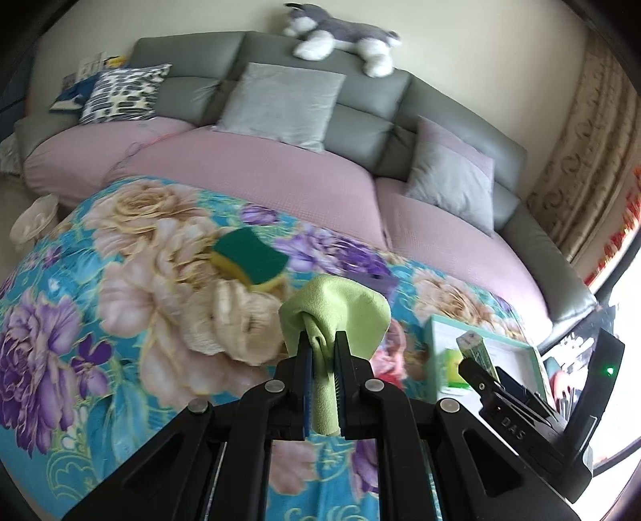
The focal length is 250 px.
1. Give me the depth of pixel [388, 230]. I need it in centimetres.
60.3
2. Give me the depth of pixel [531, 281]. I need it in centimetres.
67.6
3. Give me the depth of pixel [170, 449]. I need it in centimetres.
4.7
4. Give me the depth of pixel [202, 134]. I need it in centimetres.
63.4
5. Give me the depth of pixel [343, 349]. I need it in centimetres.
9.9
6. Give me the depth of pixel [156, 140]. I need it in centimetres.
58.4
